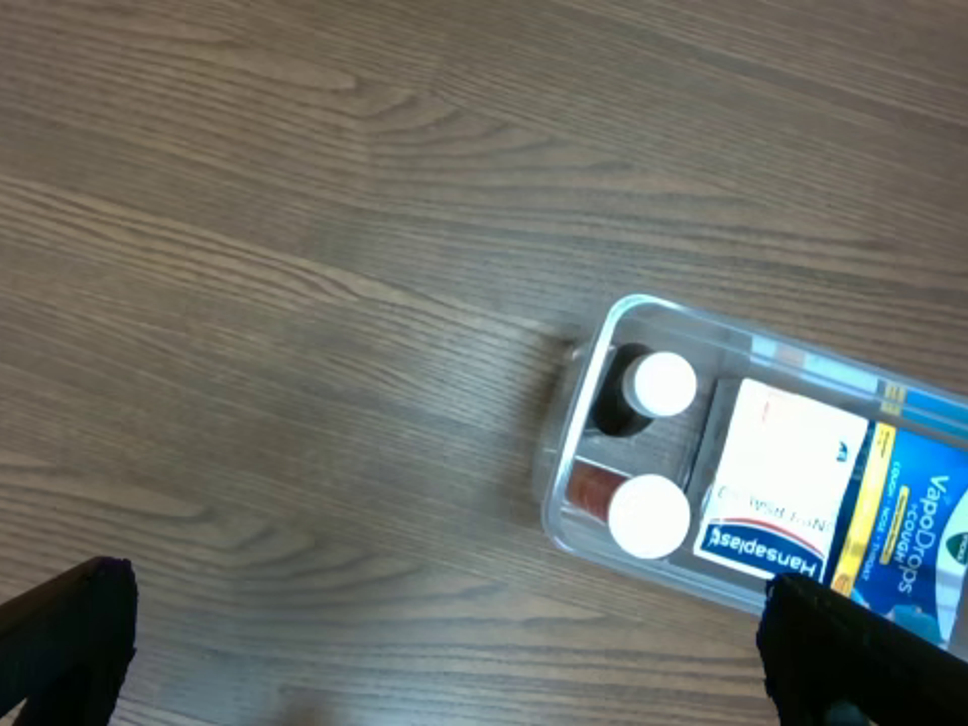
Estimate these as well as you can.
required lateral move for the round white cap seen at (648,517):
Right
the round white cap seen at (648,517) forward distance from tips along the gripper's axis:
5.7 in
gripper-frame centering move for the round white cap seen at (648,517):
Right 3.3 in, down 4.1 in
